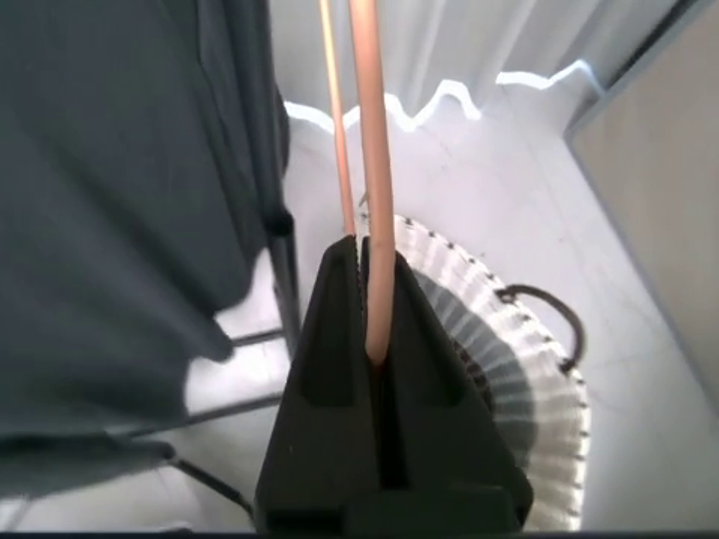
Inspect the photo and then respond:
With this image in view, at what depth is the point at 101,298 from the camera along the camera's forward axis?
0.386m

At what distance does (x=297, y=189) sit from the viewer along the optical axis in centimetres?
124.2

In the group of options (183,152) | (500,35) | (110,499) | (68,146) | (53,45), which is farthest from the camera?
(500,35)

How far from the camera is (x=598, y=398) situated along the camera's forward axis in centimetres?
115.3

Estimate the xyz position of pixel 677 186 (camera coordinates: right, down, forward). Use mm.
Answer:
(719, -188, 1150)

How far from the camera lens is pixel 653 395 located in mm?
1176

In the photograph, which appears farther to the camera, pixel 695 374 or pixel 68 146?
pixel 695 374

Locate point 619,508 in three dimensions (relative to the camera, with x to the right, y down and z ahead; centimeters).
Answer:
(56.5, 52.2, 109.6)

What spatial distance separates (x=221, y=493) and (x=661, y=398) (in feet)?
3.352

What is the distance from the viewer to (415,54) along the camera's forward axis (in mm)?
1152

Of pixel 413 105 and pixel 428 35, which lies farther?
pixel 413 105

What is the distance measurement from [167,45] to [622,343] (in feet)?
3.969

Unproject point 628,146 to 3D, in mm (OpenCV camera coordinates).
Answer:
(666, -307, 1254)

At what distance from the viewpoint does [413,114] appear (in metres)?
1.333

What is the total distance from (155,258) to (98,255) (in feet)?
0.288

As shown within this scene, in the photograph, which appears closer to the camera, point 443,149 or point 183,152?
point 183,152

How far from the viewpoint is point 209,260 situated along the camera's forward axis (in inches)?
21.99

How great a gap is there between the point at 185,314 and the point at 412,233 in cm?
36.7

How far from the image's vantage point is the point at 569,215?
1.301 meters

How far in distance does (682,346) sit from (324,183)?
0.950 m

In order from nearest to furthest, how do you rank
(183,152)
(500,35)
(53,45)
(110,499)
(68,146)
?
(53,45) < (68,146) < (183,152) < (110,499) < (500,35)

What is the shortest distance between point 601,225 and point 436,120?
20.14 inches

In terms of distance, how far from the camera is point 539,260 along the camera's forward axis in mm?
1253
